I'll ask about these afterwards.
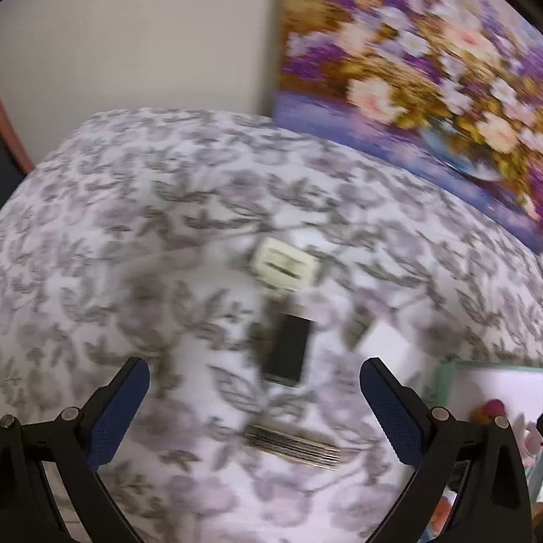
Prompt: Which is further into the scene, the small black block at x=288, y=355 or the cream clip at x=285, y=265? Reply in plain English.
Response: The cream clip is further.

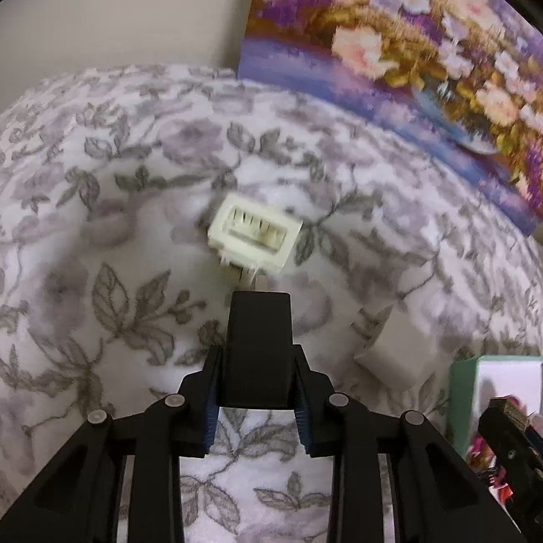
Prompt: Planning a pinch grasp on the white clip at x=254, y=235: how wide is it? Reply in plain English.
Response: About 5.0 cm, judging by the image.

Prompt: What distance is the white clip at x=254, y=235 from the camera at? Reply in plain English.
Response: Maybe 15.3 cm.

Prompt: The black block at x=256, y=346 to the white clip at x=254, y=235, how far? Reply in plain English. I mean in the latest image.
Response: 7.5 cm or so.

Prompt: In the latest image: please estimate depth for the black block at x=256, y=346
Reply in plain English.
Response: That's 10.1 cm.

